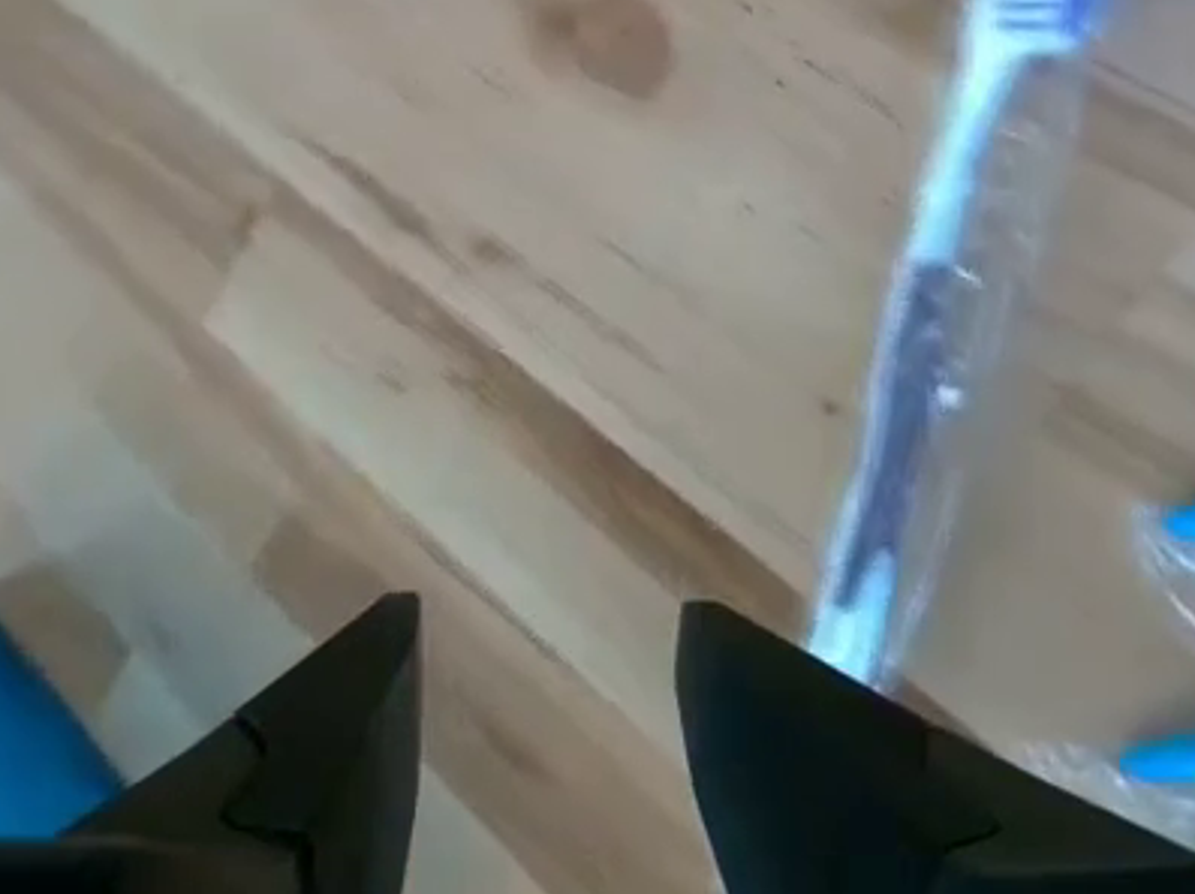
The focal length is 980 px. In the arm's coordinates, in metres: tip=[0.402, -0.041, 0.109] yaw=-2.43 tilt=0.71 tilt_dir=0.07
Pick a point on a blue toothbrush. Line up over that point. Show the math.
Blue toothbrush: pixel (1036, 10)
Where the gripper would land: (797, 612)
Error right in the image ≈ 0.044 m
Error up in the image ≈ 0.097 m
Image right, in the arm's axes = (cos(yaw), sin(yaw)) = (cos(-2.43), sin(-2.43)) = (-0.757, -0.653)
Image up, in the arm's axes = (-sin(yaw), cos(yaw)) = (0.653, -0.757)
Move = error right × image right + error up × image up = 0.044 × (-0.757, -0.653) + 0.097 × (0.653, -0.757) = (0.030, -0.102) m
Target = tip + move = (0.402, -0.041) + (0.030, -0.102) = (0.432, -0.143) m
Distance to move = √(0.030² + (-0.102)²) = 0.106 m
Lined up before the move (within 0.02 m)? 0.106 ≥ 0.02, so no
